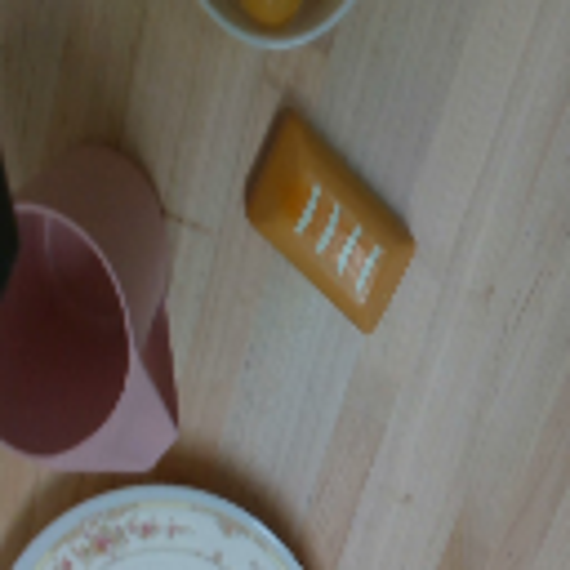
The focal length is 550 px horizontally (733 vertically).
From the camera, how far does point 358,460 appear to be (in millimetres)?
359

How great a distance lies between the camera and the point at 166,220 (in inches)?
12.92

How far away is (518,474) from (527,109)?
0.568 ft

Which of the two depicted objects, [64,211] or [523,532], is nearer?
[64,211]

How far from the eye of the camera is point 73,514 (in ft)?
1.14

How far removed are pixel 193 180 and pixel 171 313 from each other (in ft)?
0.21

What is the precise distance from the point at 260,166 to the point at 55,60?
0.12 m

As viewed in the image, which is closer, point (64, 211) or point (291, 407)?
point (64, 211)

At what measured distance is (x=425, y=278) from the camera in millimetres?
334

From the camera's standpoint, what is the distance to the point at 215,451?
0.36m

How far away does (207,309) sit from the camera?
1.112ft

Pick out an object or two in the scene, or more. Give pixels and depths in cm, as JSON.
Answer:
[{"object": "orange rectangular bar", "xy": [331, 220], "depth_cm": 30.7}, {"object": "large patterned plate", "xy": [135, 536], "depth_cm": 35.7}, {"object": "bowl", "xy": [278, 20], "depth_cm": 30.1}, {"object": "pink cup", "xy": [86, 300], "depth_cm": 33.3}]

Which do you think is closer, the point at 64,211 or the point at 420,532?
the point at 64,211

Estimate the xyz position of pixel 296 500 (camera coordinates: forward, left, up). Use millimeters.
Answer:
(365, -7, -108)

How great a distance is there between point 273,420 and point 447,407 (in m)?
0.11

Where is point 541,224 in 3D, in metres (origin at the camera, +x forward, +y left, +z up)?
(0.327, -0.150, 0.026)

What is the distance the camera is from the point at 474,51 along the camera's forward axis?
31.0 cm

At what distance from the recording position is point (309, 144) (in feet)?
1.00
